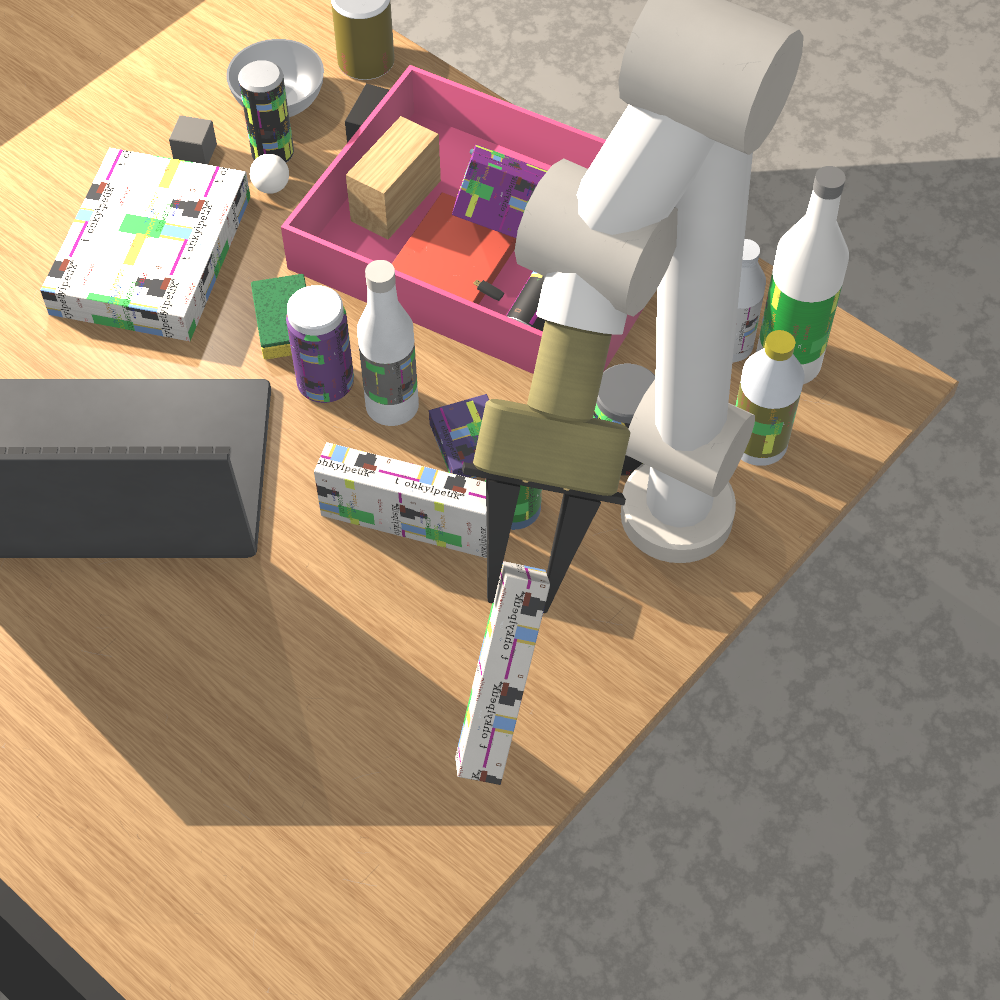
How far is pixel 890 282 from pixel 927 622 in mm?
715

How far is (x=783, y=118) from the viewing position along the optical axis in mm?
3416

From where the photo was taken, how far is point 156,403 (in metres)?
1.932

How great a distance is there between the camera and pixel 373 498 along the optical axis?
5.912ft

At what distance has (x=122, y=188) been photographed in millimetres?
2061

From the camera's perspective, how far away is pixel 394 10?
3.585 m

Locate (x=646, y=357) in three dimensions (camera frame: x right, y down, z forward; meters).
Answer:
(0.168, -0.164, 1.981)

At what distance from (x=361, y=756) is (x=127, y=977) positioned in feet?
0.994

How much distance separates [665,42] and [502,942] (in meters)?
1.642

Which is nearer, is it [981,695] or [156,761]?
[156,761]

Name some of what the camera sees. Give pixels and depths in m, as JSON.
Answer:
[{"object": "cube", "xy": [193, 140], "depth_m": 2.108}, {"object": "bottle", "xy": [771, 397], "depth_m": 1.794}]

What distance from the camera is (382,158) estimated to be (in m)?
2.035

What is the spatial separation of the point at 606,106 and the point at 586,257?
7.214ft

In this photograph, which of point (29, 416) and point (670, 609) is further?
point (29, 416)

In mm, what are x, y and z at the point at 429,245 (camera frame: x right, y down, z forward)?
(-84, -301, 2042)

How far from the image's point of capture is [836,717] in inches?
106.84

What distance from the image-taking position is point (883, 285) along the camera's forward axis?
3186 millimetres
